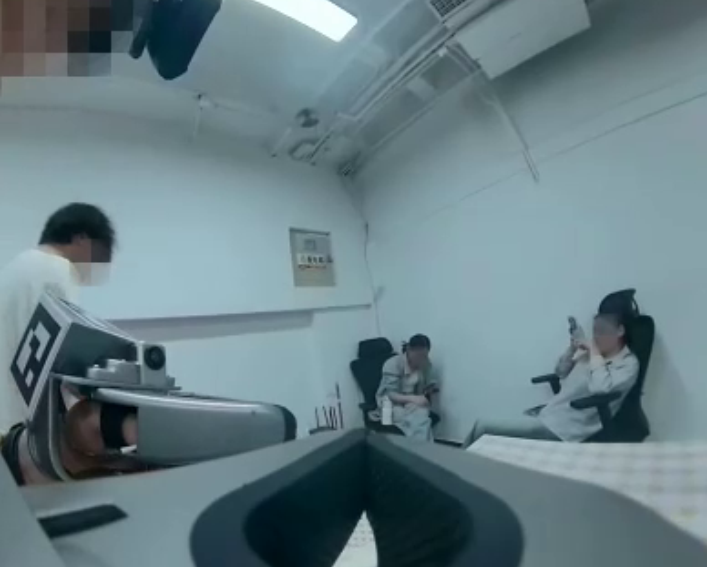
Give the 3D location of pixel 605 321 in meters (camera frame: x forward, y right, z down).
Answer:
(0.990, 1.188, 0.180)

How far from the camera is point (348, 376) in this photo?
2.250 m

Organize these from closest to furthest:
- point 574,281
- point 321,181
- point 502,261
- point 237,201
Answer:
point 574,281 → point 502,261 → point 237,201 → point 321,181

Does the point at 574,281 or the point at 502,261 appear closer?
the point at 574,281

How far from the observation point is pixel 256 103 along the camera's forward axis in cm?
185.2

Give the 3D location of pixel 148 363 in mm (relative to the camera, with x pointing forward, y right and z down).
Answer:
(157, -138, 53)

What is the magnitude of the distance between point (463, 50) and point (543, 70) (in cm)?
58.8

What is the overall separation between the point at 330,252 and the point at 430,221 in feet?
2.970

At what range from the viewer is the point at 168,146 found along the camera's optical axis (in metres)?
1.706

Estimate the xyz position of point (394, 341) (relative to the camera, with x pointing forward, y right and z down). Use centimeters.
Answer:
(239.5, 36.5, 52.4)

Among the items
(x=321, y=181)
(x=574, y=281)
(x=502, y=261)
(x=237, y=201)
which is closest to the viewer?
(x=574, y=281)

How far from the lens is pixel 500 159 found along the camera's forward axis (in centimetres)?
167.3

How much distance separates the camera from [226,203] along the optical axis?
6.300ft

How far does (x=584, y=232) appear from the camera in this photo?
128.5 centimetres

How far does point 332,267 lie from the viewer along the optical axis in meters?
2.387

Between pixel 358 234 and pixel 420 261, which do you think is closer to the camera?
pixel 420 261

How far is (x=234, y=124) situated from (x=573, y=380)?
283.6cm

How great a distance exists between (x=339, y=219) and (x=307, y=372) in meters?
1.415

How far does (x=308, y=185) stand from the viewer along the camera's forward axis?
7.997 ft

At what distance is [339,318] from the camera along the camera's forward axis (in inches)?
92.22

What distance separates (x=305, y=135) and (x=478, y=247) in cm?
171.3

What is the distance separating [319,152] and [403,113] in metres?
0.849
